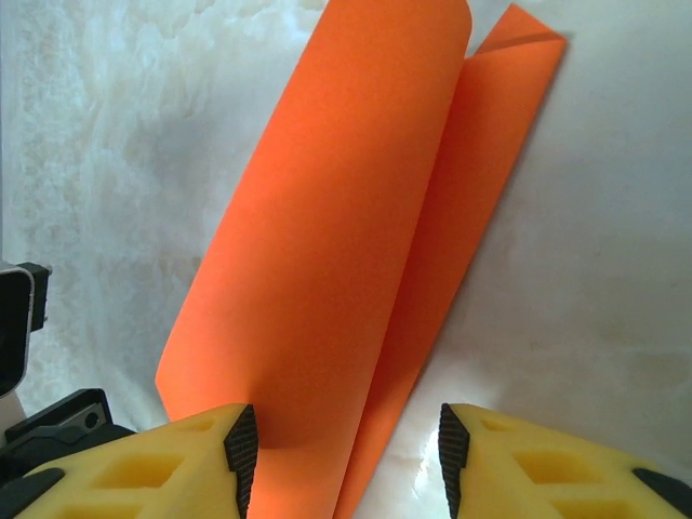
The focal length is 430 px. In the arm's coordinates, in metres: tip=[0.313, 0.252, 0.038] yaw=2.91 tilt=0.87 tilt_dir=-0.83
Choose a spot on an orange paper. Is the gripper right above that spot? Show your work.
Orange paper: at (349, 233)
Spot straight below the gripper: (349, 424)
Offset right in the image: about 0.008 m
Offset up in the image: about 0.042 m
Image right, in the arm's axes = (cos(yaw), sin(yaw)) = (cos(2.91), sin(2.91)) = (-0.973, 0.230)
Image up, in the arm's axes = (-sin(yaw), cos(yaw)) = (-0.230, -0.973)
Move = offset right * image right + offset up * image up = 0.008 * (-0.973, 0.230) + 0.042 * (-0.230, -0.973) = (-0.017, -0.039) m
New position = tip + move = (0.313, 0.252) + (-0.017, -0.039) = (0.296, 0.213) m
Distance to move = sqrt((-0.017)^2 + (-0.039)^2) = 0.043 m
Lined up (within 0.02 m)? 0.043 >= 0.02, so no
